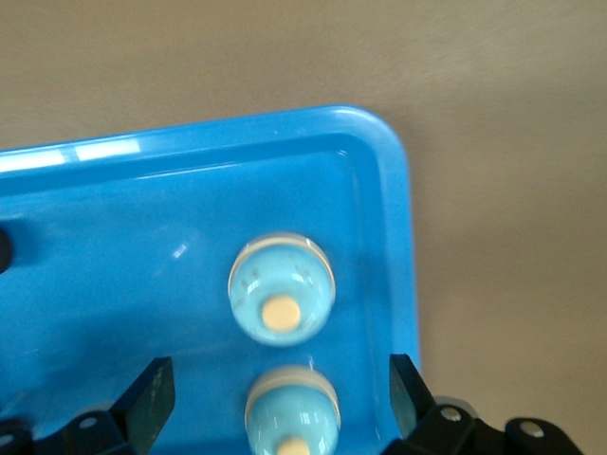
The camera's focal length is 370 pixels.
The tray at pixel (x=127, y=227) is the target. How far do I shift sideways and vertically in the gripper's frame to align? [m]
0.098 to the left, 0.054 up

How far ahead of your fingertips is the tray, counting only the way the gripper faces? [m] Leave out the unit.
0.067

